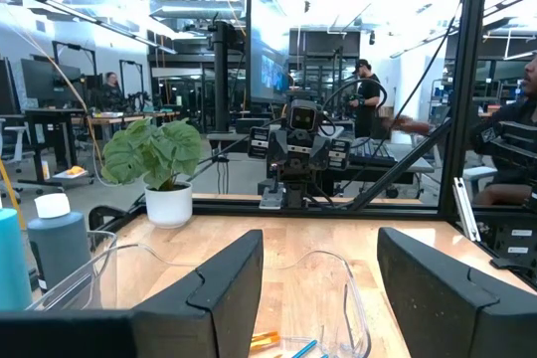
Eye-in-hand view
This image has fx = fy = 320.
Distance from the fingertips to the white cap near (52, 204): 32.9 centimeters.
